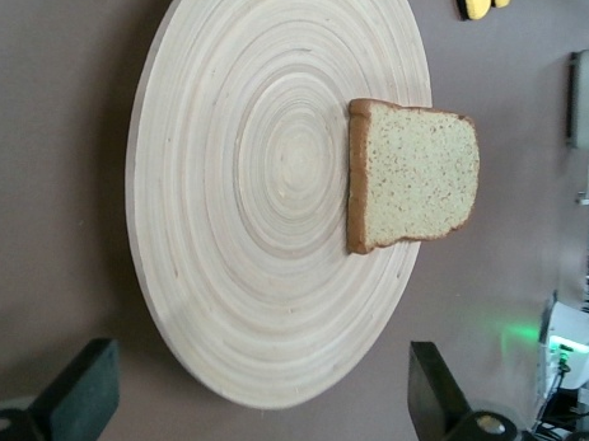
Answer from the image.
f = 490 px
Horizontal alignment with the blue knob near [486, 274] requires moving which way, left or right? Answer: no blue knob visible
